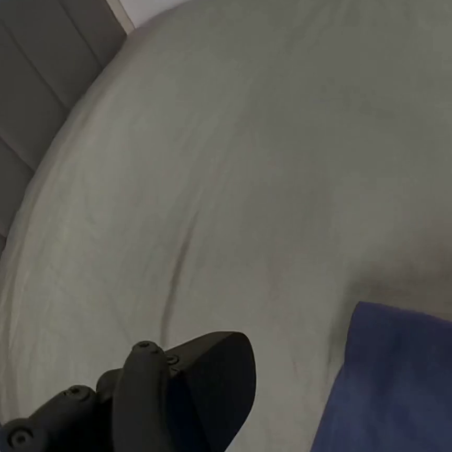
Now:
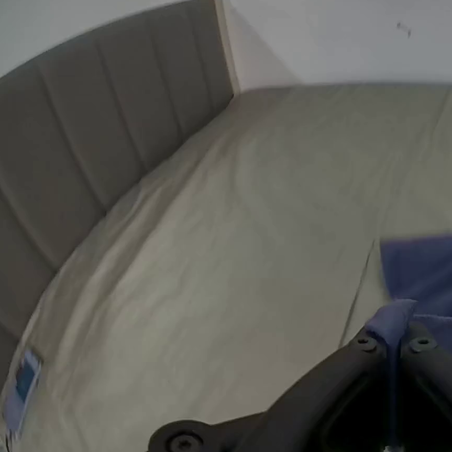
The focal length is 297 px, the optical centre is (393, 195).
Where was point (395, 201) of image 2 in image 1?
[237, 141]
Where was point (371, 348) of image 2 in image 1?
on the gripper
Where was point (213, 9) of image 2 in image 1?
out of view
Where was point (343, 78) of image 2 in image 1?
out of view
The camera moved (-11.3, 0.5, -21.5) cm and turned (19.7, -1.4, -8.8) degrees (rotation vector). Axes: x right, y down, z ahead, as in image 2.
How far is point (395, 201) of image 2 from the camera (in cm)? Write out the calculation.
Match in image 1: (237, 141)
Lens distortion: too large to triangulate
Depth by eye ~ 42.7 cm
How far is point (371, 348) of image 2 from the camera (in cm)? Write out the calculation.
Match in image 1: it moves with the camera, so can't triangulate
Depth by eye ~ 8.8 cm
